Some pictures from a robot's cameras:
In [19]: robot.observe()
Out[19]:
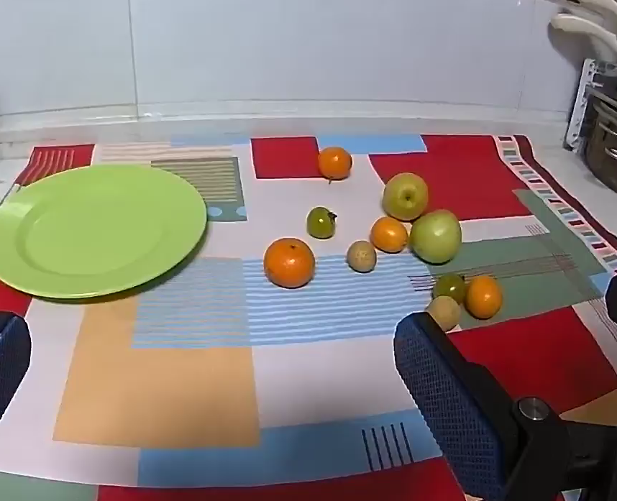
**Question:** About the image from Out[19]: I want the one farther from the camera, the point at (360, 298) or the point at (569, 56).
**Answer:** the point at (569, 56)

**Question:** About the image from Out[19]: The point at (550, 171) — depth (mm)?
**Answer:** 615 millimeters

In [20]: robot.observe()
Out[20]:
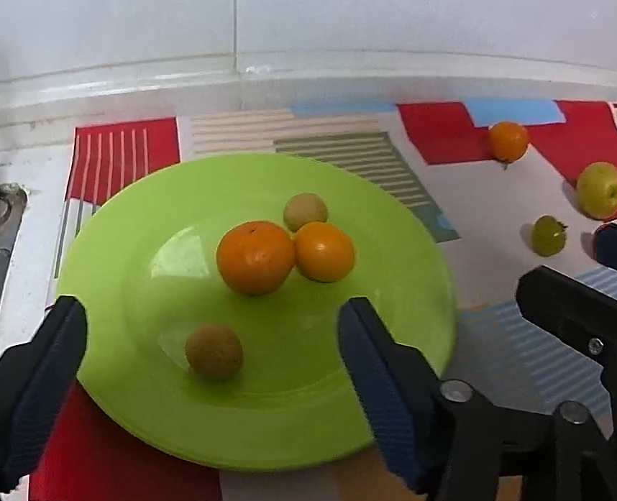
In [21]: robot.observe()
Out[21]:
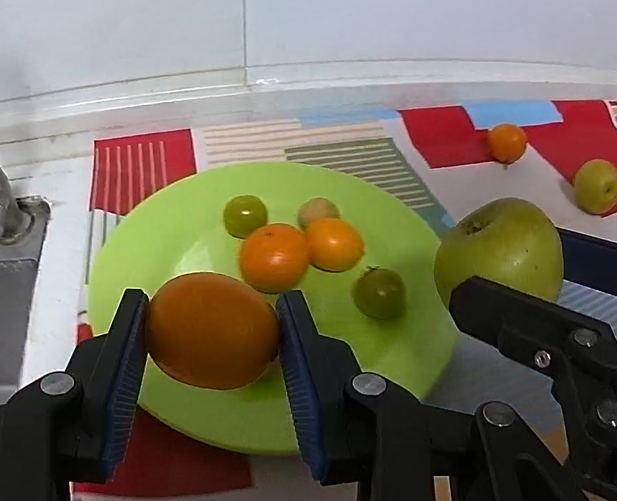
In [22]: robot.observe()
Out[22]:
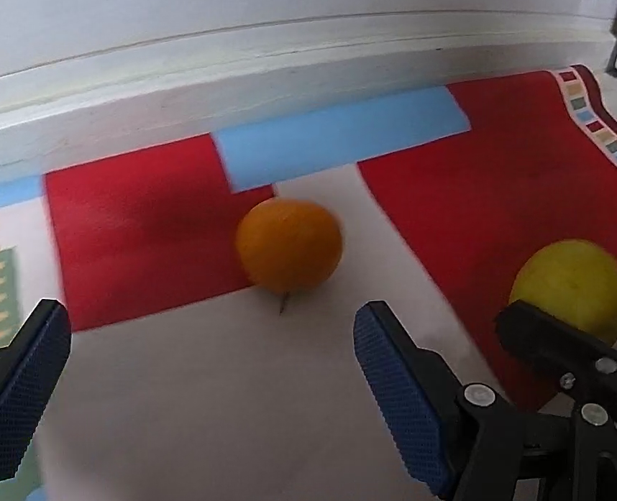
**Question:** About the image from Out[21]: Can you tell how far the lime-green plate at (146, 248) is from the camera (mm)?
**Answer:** 270 millimeters

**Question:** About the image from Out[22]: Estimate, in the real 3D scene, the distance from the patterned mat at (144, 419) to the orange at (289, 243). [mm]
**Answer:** 82 millimeters

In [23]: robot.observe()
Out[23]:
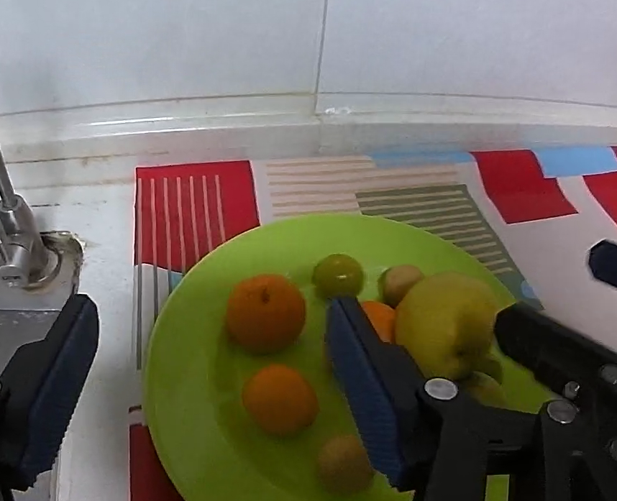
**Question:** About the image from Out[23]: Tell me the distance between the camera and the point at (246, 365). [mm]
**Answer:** 227 millimeters

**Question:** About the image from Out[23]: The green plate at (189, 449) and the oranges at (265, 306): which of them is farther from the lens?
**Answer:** the oranges

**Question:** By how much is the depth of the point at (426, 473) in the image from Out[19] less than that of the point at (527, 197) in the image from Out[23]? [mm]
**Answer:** 130 millimeters

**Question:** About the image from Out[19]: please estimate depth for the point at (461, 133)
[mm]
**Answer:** 637 millimeters

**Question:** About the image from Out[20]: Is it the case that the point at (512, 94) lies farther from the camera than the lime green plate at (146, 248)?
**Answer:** yes

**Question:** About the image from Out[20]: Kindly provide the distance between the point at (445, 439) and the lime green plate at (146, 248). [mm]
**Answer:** 223 millimeters

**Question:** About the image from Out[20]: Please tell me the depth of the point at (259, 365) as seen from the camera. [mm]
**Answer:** 219 millimeters

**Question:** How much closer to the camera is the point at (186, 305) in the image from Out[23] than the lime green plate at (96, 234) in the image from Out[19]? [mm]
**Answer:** 158 millimeters

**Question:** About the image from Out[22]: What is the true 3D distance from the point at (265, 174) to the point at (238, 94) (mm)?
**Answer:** 45 millimeters

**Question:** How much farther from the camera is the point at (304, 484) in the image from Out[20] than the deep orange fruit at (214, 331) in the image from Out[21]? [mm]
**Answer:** 77 millimeters

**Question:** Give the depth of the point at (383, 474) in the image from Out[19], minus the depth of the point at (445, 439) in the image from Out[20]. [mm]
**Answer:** 170 millimeters

